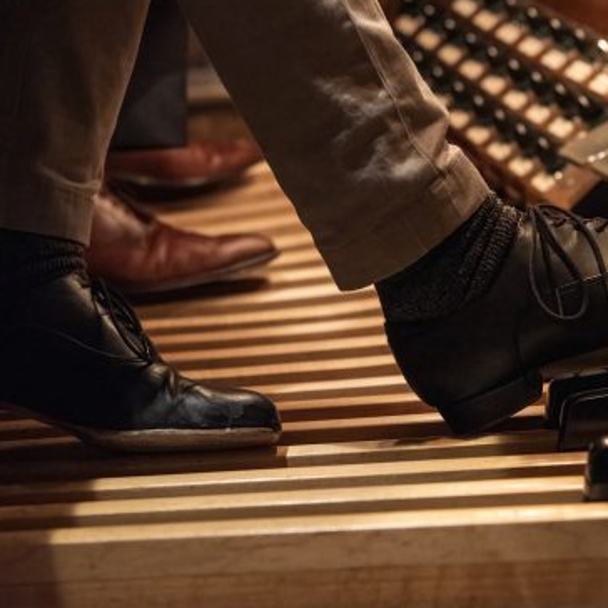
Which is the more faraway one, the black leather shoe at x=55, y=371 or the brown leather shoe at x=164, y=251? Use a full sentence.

Of the black leather shoe at x=55, y=371 and the brown leather shoe at x=164, y=251, the one farther from the camera is the brown leather shoe.

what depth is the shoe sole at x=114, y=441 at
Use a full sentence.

In camera coordinates, the shoe sole at x=114, y=441 has a depth of 1.21m.

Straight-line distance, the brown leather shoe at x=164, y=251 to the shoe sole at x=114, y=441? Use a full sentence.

From the brown leather shoe at x=164, y=251 to the shoe sole at x=114, y=441 it is 0.45m.

